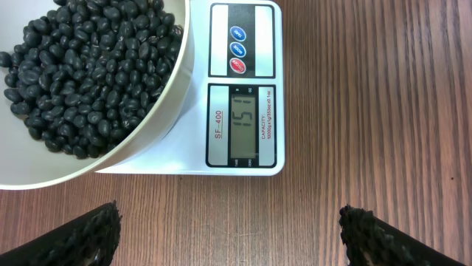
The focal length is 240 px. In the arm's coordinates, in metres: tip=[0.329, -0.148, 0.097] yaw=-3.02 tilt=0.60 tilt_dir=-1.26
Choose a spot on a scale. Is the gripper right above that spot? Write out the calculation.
Scale: at (223, 140)
Where the gripper would land: (252, 191)
Gap right in the picture ≈ -0.021 m
Gap up in the picture ≈ 0.041 m
Picture right, in the arm's axes = (cos(yaw), sin(yaw)) = (cos(-3.02), sin(-3.02)) = (-0.993, -0.121)
Picture up, in the arm's axes = (-sin(yaw), cos(yaw)) = (0.121, -0.993)
Move = gap right × picture right + gap up × picture up = -0.021 × (-0.993, -0.121) + 0.041 × (0.121, -0.993) = (0.026, -0.038) m
New position = tip + move = (0.329, -0.148) + (0.026, -0.038) = (0.355, -0.186) m
Length of the move = √(0.026² + (-0.038)²) = 0.046 m
Lined up (within 0.02 m)? 0.046 ≥ 0.02, so no
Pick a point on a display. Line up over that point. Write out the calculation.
Display: at (243, 102)
Where the gripper would land: (252, 191)
Gap right in the picture ≈ -0.005 m
Gap up in the picture ≈ 0.073 m
Picture right, in the arm's axes = (cos(yaw), sin(yaw)) = (cos(-3.02), sin(-3.02)) = (-0.993, -0.121)
Picture up, in the arm's axes = (-sin(yaw), cos(yaw)) = (0.121, -0.993)
Move = gap right × picture right + gap up × picture up = -0.005 × (-0.993, -0.121) + 0.073 × (0.121, -0.993) = (0.014, -0.072) m
New position = tip + move = (0.329, -0.148) + (0.014, -0.072) = (0.343, -0.220) m
Length of the move = √(0.014² + (-0.072)²) = 0.073 m
Lined up before the move (within 0.02 m)? 0.073 ≥ 0.02, so no
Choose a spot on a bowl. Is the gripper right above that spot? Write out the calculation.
Bowl: at (35, 168)
Where the gripper would land: (252, 191)
Gap right in the picture ≈ -0.127 m
Gap up in the picture ≈ 0.019 m
Picture right, in the arm's axes = (cos(yaw), sin(yaw)) = (cos(-3.02), sin(-3.02)) = (-0.993, -0.121)
Picture up, in the arm's axes = (-sin(yaw), cos(yaw)) = (0.121, -0.993)
Move = gap right × picture right + gap up × picture up = -0.127 × (-0.993, -0.121) + 0.019 × (0.121, -0.993) = (0.128, -0.003) m
New position = tip + move = (0.329, -0.148) + (0.128, -0.003) = (0.457, -0.151) m
Length of the move = √(0.128² + (-0.003)²) = 0.128 m
Lined up (within 0.02 m)? 0.128 ≥ 0.02, so no
